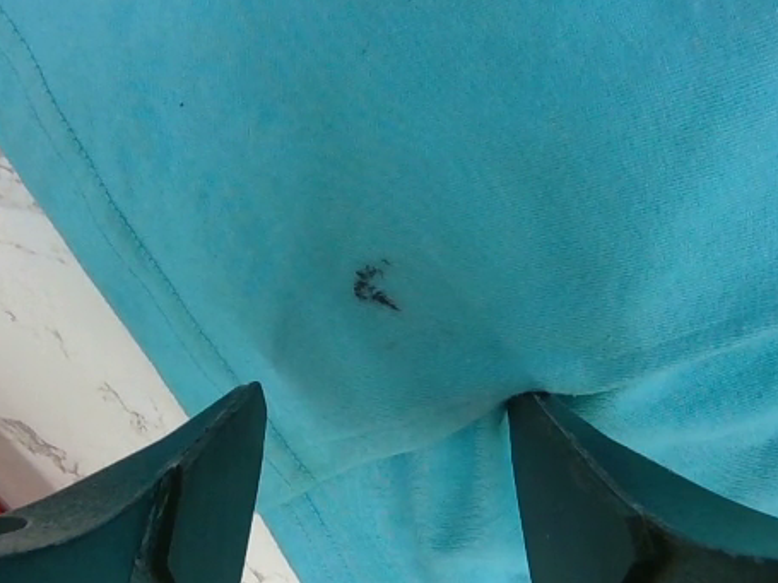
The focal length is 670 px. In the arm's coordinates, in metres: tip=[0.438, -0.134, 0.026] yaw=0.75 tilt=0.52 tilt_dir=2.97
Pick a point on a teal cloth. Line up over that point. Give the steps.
Teal cloth: pixel (402, 163)
Going straight down, the gripper lands at: (387, 390)
Offset right in the picture ≈ 0.002 m
Offset up in the picture ≈ 0.051 m
Picture right, in the arm's axes = (cos(yaw), sin(yaw)) = (cos(0.75), sin(0.75)) = (0.732, 0.682)
Picture up, in the arm's axes = (-sin(yaw), cos(yaw)) = (-0.682, 0.732)
Move = offset right * picture right + offset up * picture up = 0.002 * (0.732, 0.682) + 0.051 * (-0.682, 0.732) = (-0.033, 0.039) m
New position = tip + move = (0.438, -0.134) + (-0.033, 0.039) = (0.405, -0.095) m
Length of the move = sqrt((-0.033)^2 + 0.039^2) = 0.051 m
Lined up to begin with (within 0.02 m)? 0.051 >= 0.02, so no
